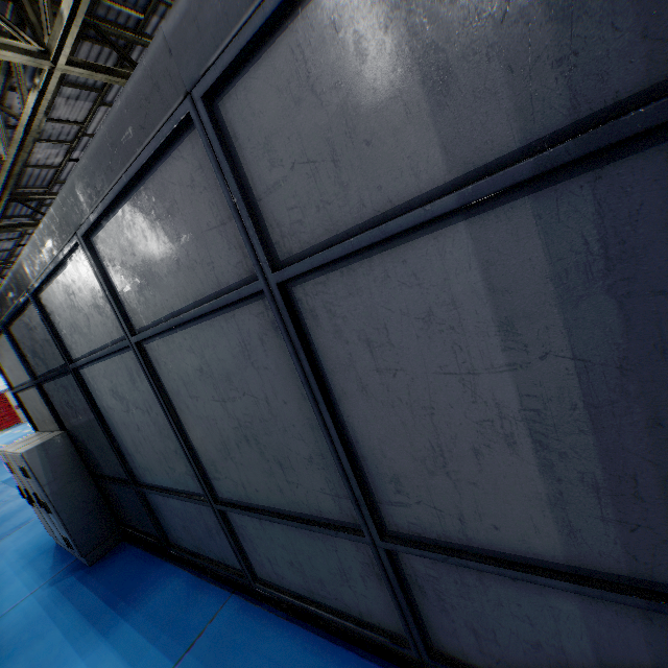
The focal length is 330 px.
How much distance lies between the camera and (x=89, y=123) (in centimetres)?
914

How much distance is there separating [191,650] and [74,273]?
405 centimetres

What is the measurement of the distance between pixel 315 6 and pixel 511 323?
151 cm

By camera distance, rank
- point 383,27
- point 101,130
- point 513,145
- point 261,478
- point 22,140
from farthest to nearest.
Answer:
point 22,140, point 261,478, point 101,130, point 383,27, point 513,145

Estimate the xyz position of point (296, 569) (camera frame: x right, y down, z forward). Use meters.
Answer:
(-0.34, 2.18, 3.09)

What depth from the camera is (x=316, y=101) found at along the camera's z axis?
149 centimetres

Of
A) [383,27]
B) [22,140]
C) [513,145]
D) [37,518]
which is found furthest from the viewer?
[37,518]

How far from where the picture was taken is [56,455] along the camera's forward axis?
5.48 meters

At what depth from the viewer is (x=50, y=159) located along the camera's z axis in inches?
393

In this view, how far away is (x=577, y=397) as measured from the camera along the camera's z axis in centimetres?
134

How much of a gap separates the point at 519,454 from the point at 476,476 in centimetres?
27

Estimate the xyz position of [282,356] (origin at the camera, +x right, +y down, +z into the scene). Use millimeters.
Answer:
(-338, 147, 2188)

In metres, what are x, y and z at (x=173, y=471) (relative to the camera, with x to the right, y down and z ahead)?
(-1.85, 1.58, 3.85)

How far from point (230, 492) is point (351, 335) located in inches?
93.9

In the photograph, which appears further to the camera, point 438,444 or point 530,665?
point 530,665

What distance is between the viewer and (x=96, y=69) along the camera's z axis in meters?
6.22

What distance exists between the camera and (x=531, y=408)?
1.45m

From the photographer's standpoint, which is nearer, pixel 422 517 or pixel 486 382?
pixel 486 382

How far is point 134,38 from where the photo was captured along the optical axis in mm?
6938

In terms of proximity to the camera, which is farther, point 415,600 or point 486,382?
point 415,600

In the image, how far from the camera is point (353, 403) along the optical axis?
2.00m

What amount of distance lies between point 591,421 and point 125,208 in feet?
10.4

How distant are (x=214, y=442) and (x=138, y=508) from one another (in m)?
3.26
